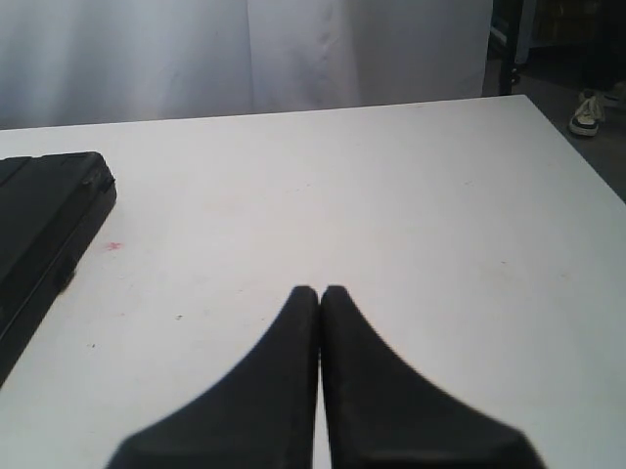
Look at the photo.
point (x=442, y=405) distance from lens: 0.065 meters
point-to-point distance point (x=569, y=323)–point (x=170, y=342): 0.280 meters
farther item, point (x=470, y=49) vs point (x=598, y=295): Point (x=470, y=49)
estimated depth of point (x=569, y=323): 0.337 meters
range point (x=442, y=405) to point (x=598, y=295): 0.349 meters
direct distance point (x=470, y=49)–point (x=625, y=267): 0.569 meters
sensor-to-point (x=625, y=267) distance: 0.377 meters
